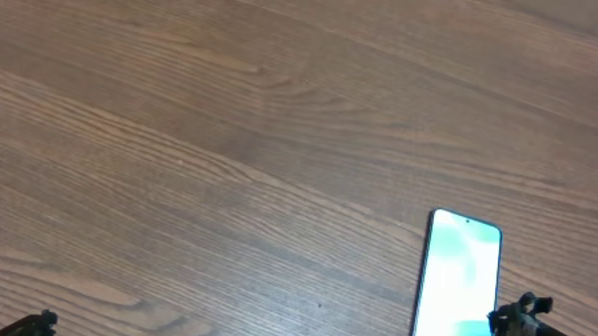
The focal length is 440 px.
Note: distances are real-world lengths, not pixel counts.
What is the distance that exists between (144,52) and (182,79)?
0.178ft

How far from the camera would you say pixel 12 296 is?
0.350 m

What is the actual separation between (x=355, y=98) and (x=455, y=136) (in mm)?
123

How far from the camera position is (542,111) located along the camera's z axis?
0.555m

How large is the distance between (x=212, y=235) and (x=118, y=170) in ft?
0.378

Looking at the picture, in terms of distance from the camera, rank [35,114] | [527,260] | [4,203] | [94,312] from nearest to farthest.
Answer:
[94,312], [4,203], [35,114], [527,260]

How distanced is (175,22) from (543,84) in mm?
463

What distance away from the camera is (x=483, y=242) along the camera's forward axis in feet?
1.492

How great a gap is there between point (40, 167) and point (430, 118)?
1.385ft

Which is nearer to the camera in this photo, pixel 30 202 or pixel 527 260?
pixel 30 202

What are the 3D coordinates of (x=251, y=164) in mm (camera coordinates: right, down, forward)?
(-50, -3, 447)

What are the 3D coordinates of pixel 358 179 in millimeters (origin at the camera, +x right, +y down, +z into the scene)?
(61, 12, 464)

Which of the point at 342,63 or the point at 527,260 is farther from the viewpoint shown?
the point at 342,63

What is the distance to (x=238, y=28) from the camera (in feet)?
1.703

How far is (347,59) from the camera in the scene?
0.532 meters

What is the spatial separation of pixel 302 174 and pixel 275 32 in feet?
0.614

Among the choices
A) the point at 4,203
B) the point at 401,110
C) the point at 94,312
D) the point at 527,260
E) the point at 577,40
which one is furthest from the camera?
the point at 577,40

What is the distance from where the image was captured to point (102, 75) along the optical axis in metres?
0.457

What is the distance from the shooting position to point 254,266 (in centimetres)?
40.3

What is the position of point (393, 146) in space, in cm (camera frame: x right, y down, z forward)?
(10.3, -2.4, 49.1)

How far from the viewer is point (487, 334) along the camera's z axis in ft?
1.367

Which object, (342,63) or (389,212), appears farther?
(342,63)

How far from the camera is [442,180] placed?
484mm
